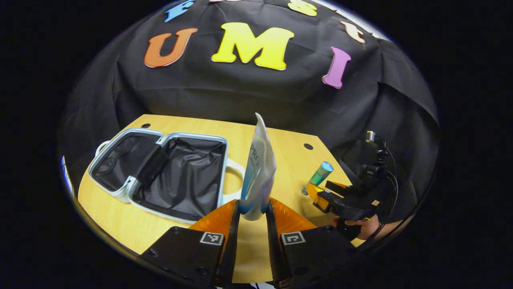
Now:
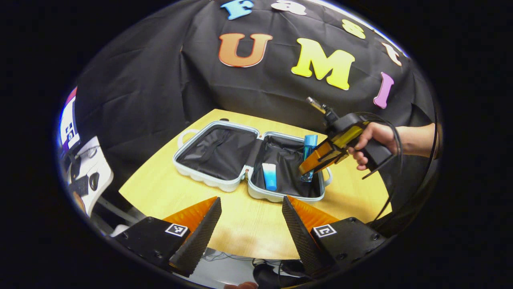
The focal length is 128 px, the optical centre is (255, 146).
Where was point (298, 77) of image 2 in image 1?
[220, 65]
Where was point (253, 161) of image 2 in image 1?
[140, 170]
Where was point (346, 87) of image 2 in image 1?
[282, 67]
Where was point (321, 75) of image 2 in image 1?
[248, 57]
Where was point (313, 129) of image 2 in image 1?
[248, 121]
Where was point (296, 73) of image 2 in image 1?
[217, 60]
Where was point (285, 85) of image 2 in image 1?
[207, 77]
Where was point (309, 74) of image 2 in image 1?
[233, 58]
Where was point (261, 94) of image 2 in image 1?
[182, 91]
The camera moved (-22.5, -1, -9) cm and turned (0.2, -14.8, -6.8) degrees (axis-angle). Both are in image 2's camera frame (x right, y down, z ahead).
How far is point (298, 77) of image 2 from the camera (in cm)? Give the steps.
In image 1: (220, 65)
Lens distortion: too large to triangulate
Depth by eye ≈ 57.3 cm
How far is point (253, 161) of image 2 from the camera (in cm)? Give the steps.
In image 1: (140, 170)
Lens distortion: too large to triangulate
Depth by eye ≈ 36.9 cm
